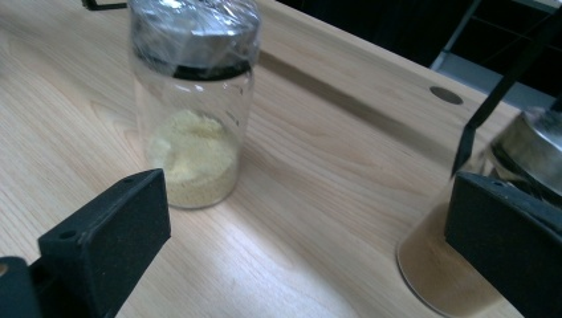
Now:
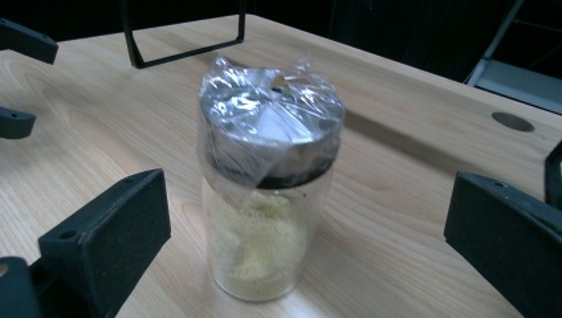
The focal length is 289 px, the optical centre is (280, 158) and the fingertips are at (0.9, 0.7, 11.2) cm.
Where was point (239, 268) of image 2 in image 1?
[169, 172]
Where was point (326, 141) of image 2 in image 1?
[238, 39]
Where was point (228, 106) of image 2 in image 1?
[154, 2]
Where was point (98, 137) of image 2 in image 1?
[39, 65]
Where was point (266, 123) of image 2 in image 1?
[185, 16]
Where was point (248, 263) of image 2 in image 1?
[178, 168]
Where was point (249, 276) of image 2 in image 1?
[178, 179]
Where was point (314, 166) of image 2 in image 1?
[228, 63]
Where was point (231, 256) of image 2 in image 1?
[162, 161]
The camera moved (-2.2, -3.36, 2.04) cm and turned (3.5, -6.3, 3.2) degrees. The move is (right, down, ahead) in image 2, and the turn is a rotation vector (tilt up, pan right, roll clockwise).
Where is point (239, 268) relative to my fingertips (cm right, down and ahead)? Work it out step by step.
Same point in image 1: (169, 172)
Lens distortion: small
With the camera's turn undone = (169, 172) rotated by (-3.5, 6.3, -3.2) degrees = (205, 194)
Shift in y = 194 - 268 = -74 px
Pixels from centre = 194 - 158 = 36 px
Depth = (focal length * move down - pixels from centre * move ahead) / shift = (289 * (-3.36) - 36 * 2.04) / (-74) = (-971.04 - 73.44) / (-74) = -1044.48 / (-74) = 14.1 cm
Right of the camera = (x - centre x) * depth / focal length = (239 - 280) * 14.1 / 289 = -2.0 cm
Down from the camera = (y - centre y) * depth / focal length = (268 - 158) * 14.1 / 289 = 5.4 cm
Offset = (right, down, depth) - fingertips = (-2.0, 5.4, 14.1) - (0.9, 0.7, 11.2) = (-2.9, 4.7, 2.9) cm
Would the fingertips close on that exact spot? no
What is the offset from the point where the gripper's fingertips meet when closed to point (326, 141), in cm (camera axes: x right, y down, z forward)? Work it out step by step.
Same point in image 1: (238, 39)
Lens distortion: small
With the camera's turn undone = (238, 39) rotated by (-3.5, 6.3, -3.2) degrees = (265, 62)
Shift in y = 62 - 141 = -79 px
Pixels from centre = 62 - 158 = -96 px
Depth = (focal length * move down - pixels from centre * move ahead) / shift = (289 * (-3.36) - (-96) * 2.04) / (-79) = (-971.04 - (-195.84)) / (-79) = -775.2 / (-79) = 9.8 cm
Right of the camera = (x - centre x) * depth / focal length = (326 - 280) * 9.8 / 289 = 1.6 cm
Down from the camera = (y - centre y) * depth / focal length = (141 - 158) * 9.8 / 289 = -0.6 cm
Offset = (right, down, depth) - fingertips = (1.6, -0.6, 9.8) - (0.9, 0.7, 11.2) = (0.7, -1.3, -1.4) cm
Would the fingertips close on that exact spot? maybe
